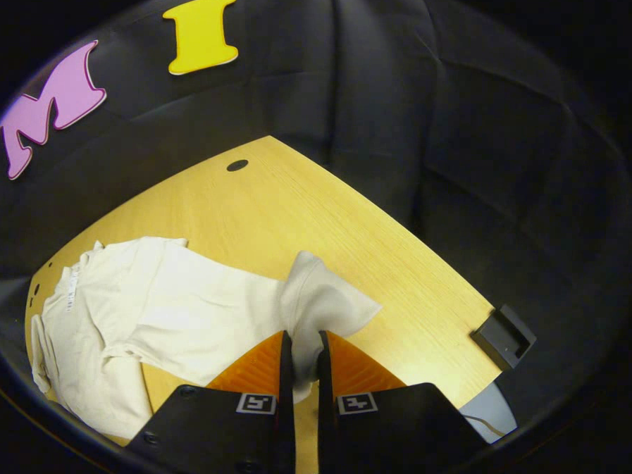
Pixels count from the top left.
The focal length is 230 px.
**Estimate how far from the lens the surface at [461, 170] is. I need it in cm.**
45.8

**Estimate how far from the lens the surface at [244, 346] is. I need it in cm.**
19.4

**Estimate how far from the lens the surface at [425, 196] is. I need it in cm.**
59.7

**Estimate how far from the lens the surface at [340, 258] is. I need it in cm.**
28.3

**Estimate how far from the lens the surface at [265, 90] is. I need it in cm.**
50.0

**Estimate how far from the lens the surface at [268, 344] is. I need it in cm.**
11.9

